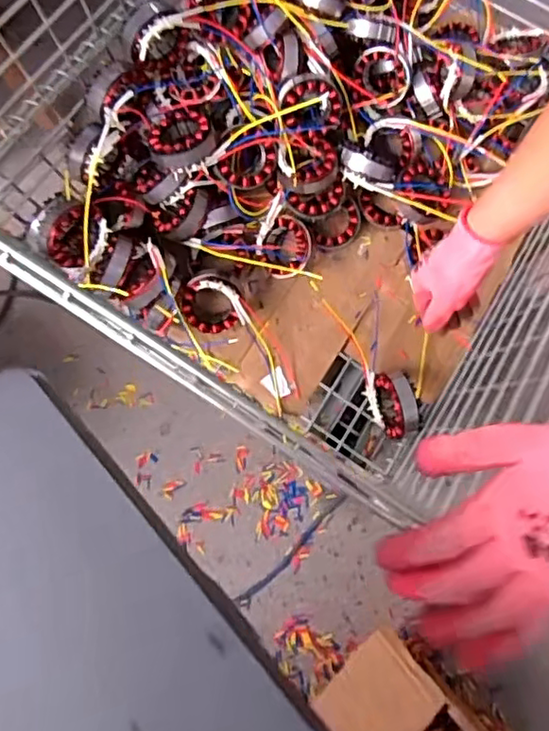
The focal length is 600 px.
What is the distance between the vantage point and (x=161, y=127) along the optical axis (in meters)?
0.762

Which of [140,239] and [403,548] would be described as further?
[140,239]

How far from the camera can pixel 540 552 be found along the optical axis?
1.208 ft

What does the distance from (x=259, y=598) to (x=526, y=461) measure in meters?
0.694

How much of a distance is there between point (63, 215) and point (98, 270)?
3.39 inches

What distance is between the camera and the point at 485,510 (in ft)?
1.209

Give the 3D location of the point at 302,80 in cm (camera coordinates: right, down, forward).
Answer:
(3.8, -39.0, 74.6)

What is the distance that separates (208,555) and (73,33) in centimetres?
74.9

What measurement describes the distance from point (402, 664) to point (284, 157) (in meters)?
0.667

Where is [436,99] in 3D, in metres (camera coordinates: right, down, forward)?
(0.248, -0.410, 0.839)

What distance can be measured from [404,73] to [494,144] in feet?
0.601

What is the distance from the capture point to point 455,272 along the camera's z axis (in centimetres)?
53.6

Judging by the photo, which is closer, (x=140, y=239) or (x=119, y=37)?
(x=119, y=37)

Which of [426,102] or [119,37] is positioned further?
[426,102]

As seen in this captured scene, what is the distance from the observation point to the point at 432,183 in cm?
83.1

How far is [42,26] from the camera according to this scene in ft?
1.876

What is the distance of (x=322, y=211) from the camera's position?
0.830 metres

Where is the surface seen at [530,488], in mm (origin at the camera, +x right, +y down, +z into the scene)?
(145, 61, 367)

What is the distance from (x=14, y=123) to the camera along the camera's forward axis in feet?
2.144

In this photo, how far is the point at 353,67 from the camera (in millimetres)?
849

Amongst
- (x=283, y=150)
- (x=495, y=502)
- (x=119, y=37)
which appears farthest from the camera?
(x=283, y=150)

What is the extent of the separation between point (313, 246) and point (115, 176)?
0.299 metres

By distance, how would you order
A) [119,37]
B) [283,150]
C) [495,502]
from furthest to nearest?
[283,150], [119,37], [495,502]
